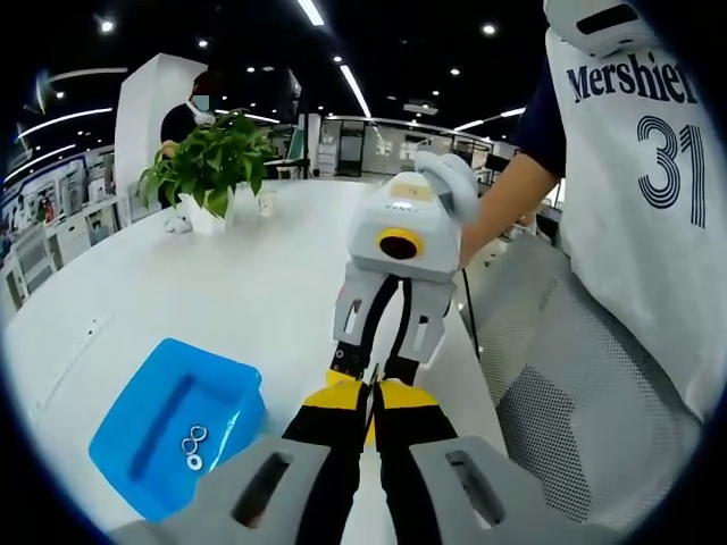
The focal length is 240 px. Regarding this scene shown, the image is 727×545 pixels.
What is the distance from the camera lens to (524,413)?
0.192m

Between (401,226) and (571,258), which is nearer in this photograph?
(401,226)

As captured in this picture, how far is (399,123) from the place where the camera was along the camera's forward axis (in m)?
4.815

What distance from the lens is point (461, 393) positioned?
221 mm

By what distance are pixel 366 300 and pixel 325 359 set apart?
11.8 centimetres

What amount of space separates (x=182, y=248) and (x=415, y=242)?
601 mm

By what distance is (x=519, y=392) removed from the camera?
0.713 ft

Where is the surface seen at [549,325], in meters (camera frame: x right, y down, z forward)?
(0.223, 0.064, 0.224)

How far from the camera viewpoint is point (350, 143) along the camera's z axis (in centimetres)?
512.9

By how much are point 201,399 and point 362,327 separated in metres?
0.186

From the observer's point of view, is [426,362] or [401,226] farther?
[426,362]

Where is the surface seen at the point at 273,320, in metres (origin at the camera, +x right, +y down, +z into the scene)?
(-0.126, 0.065, 0.302)

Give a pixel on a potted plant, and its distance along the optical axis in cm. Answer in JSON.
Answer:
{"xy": [217, 165], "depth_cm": 39.5}

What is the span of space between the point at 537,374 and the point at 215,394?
35.8 cm

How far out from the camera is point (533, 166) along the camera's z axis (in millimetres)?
238

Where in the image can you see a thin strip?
(369,392)

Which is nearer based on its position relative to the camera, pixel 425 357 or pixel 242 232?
pixel 425 357

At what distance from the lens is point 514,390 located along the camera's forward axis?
22.5 centimetres

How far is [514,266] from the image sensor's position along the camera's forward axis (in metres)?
0.298
